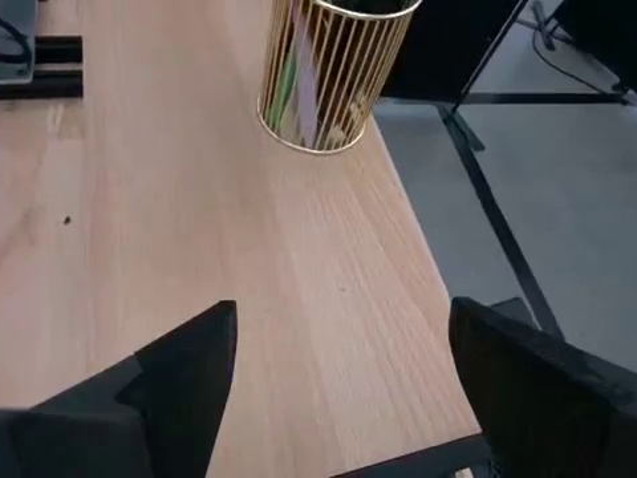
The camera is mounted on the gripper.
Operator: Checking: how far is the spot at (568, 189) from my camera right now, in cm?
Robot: 180.5 centimeters
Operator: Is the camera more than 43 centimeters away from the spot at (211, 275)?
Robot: no
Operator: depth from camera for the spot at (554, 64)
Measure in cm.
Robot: 228.4 centimeters
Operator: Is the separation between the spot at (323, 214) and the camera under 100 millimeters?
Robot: no
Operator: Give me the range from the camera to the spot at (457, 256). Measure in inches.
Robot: 58.9 inches
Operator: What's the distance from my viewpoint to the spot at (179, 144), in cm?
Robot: 26.8 centimeters
